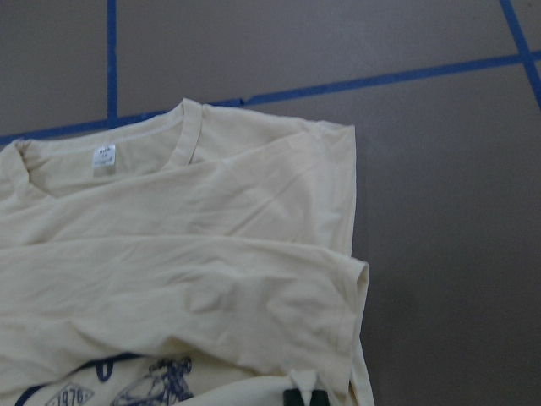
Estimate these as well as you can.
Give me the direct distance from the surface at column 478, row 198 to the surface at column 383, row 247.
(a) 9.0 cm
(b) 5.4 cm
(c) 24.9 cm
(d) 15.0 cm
a

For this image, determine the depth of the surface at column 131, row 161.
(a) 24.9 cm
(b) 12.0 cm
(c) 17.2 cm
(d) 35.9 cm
d

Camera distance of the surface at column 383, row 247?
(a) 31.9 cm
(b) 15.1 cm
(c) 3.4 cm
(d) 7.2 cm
a

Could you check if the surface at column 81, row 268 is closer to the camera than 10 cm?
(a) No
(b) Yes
a

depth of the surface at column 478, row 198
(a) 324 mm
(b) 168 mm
a

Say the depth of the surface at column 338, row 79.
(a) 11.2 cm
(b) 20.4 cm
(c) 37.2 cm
c

